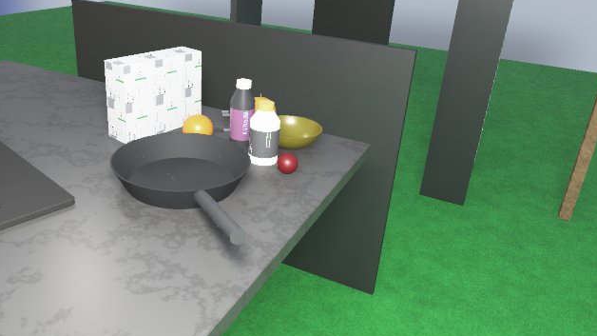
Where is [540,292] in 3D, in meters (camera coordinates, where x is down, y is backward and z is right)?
(0.398, -1.742, 0.772)

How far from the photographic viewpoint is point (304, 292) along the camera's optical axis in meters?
1.616

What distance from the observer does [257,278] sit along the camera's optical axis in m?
0.683

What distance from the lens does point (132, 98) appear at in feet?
3.247

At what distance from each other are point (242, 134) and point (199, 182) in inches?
7.38

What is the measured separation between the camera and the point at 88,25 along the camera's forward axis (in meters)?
1.701

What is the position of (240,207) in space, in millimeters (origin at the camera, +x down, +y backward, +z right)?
(65, -836, -94)

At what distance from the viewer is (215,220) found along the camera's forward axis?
69.1 centimetres

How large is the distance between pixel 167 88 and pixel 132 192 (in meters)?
0.321

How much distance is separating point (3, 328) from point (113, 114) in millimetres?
546

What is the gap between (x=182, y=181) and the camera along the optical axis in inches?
35.05

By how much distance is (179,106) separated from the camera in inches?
43.35

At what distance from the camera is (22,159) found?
35.11 inches

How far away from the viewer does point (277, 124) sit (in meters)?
0.963

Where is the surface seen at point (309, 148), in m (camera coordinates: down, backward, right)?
(-0.042, -1.084, 0.022)
